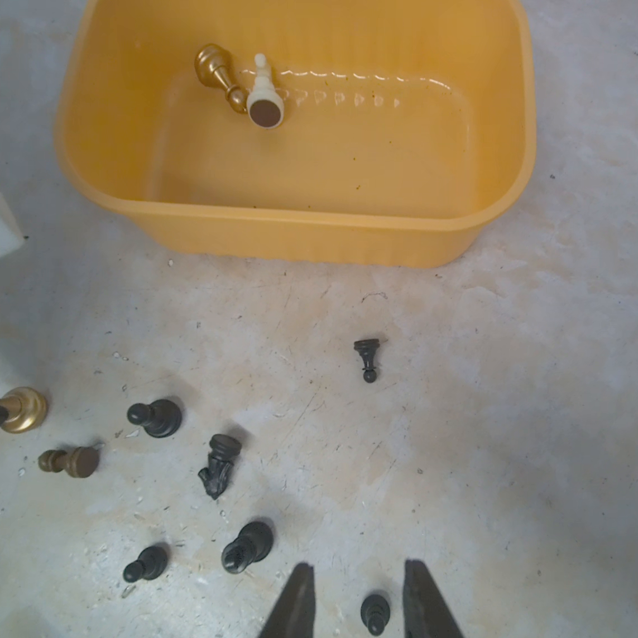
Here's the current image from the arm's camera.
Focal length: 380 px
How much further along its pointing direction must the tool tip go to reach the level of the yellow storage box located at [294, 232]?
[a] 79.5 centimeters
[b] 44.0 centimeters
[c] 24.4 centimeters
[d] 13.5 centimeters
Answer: [d]
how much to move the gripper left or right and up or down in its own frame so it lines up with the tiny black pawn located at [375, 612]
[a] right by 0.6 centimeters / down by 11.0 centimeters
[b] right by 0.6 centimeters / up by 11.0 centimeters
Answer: [a]
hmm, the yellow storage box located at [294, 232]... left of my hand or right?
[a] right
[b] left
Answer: [b]
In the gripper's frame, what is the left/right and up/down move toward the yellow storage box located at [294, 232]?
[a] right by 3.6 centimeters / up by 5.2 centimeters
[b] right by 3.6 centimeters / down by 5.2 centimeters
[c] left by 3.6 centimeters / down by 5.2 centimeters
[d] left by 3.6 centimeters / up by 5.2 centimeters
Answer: [d]
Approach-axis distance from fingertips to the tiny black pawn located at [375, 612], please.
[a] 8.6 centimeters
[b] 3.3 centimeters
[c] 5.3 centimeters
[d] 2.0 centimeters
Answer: [c]
